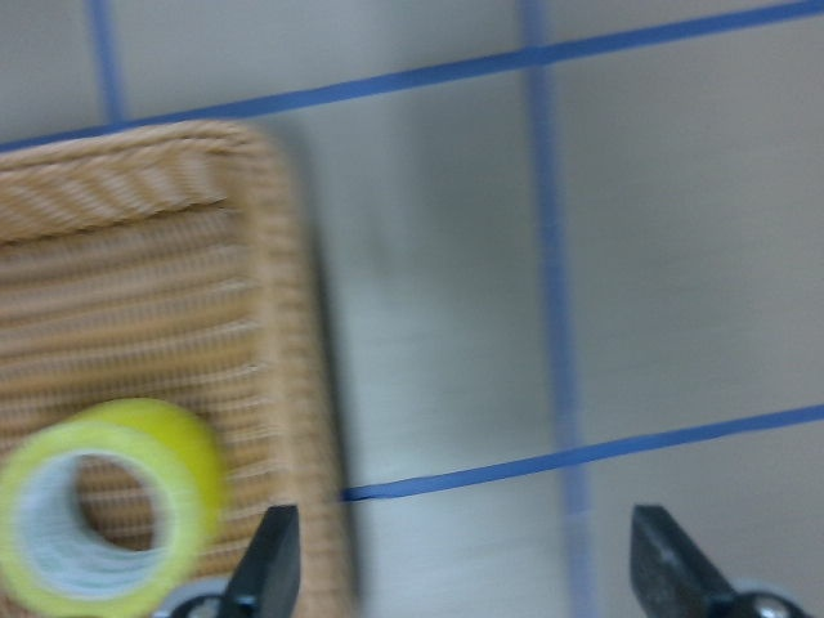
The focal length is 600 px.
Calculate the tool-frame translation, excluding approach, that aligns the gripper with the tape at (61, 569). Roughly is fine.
Needs 197mm left and 93mm down to point at the tape at (61, 569).
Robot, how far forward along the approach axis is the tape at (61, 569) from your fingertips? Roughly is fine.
It's 137mm.
